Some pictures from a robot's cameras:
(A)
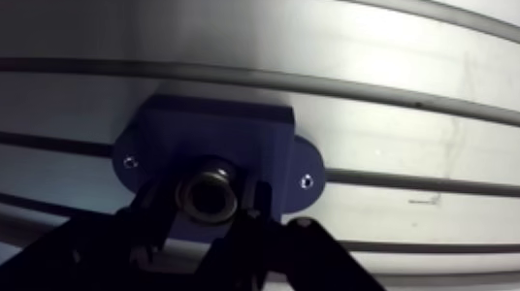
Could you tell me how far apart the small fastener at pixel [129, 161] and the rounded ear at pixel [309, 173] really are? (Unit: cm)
10.0
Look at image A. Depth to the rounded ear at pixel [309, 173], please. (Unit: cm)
19.7
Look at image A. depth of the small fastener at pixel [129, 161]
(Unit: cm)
20.0
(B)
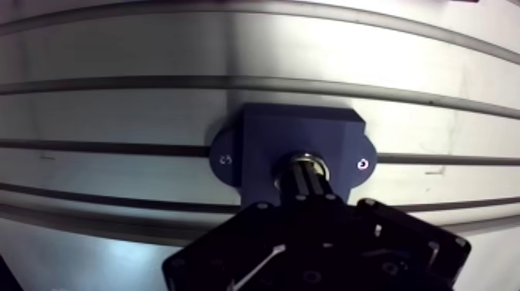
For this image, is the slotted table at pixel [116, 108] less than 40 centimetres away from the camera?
Yes.
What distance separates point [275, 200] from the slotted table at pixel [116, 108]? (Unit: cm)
12.6
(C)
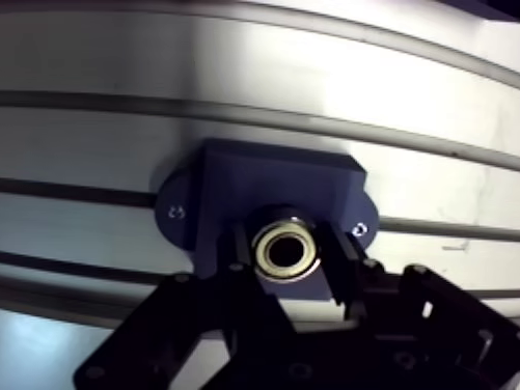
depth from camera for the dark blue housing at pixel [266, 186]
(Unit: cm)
17.9
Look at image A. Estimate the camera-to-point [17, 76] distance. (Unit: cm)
18.9
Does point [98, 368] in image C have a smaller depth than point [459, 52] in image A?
Yes.
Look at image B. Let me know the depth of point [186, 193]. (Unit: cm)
22.3
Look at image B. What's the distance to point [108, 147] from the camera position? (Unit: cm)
21.0
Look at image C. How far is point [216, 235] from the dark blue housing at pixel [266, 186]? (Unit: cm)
3.2
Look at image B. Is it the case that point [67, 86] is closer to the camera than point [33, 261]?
Yes.
